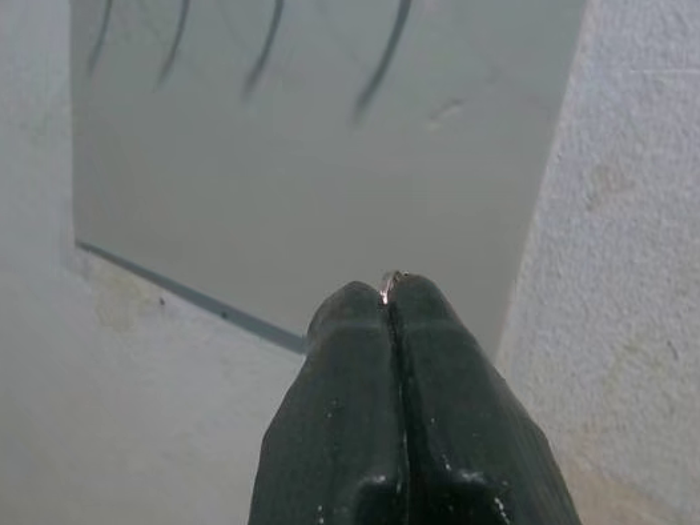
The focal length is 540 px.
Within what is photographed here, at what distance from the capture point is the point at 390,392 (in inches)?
2.62

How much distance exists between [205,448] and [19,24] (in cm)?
29.6

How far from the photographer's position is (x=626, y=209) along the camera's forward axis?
0.590 feet

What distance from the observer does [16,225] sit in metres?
0.405

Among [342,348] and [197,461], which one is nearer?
[342,348]

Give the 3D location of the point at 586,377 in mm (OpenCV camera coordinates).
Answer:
(86, 42, 197)

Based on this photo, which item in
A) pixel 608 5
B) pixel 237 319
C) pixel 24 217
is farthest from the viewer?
pixel 24 217

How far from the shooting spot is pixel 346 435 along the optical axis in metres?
0.060

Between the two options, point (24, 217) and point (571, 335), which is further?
point (24, 217)

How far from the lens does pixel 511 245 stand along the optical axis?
20.1 centimetres

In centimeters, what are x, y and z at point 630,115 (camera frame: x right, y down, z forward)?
(8.9, -4.7, 17.4)

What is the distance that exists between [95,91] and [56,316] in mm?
175

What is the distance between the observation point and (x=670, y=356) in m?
0.181

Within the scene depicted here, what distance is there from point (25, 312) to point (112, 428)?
12.2 cm

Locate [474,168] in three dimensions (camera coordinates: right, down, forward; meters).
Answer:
(0.046, -0.035, 0.203)

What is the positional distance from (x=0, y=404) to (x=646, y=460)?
1.692 ft

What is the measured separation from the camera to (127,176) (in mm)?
318

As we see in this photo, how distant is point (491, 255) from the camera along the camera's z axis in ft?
0.675

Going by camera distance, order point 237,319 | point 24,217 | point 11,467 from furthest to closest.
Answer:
point 11,467, point 24,217, point 237,319

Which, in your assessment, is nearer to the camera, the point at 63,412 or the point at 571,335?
the point at 571,335

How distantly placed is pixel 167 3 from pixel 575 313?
23.8 centimetres

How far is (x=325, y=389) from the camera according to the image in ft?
0.217

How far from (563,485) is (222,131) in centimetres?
24.1
